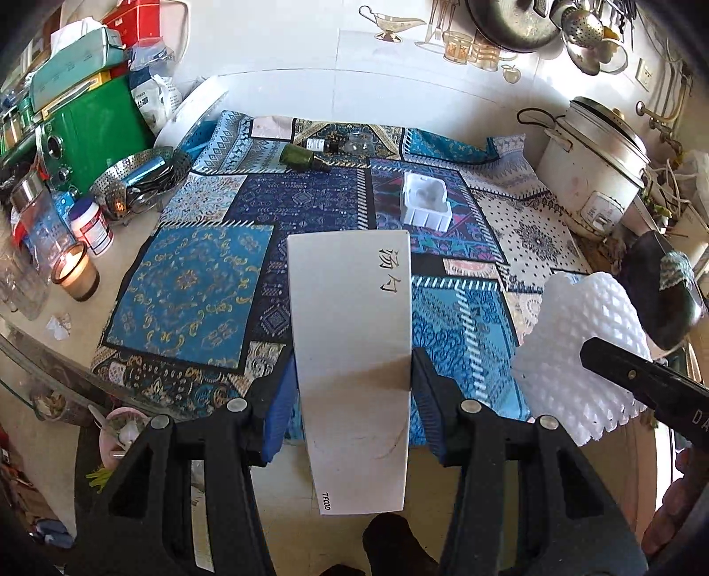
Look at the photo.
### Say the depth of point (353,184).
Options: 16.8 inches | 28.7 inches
16.8 inches

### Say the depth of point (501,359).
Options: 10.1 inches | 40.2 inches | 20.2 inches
10.1 inches

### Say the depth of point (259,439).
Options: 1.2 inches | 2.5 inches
2.5 inches

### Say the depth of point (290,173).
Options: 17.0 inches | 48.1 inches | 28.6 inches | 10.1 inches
17.0 inches

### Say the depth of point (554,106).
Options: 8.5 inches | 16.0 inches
16.0 inches

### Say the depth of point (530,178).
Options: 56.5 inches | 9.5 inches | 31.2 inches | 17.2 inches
17.2 inches

